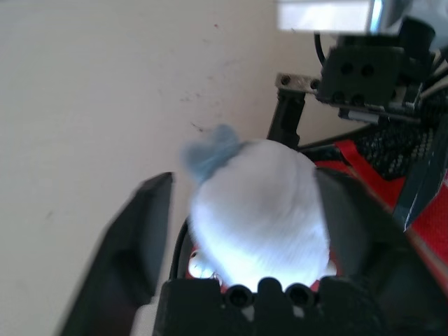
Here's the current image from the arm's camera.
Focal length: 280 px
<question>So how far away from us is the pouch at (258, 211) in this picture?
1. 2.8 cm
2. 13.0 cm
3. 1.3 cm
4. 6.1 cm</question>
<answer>2</answer>
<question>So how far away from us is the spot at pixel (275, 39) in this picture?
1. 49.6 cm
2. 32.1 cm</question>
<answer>2</answer>
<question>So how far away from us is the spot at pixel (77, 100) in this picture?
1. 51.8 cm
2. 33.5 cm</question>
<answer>2</answer>
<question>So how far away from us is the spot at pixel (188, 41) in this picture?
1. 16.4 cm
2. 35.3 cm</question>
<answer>2</answer>
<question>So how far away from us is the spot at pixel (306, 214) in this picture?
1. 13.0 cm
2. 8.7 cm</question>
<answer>1</answer>
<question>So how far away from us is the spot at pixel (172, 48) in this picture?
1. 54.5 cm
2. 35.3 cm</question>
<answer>2</answer>
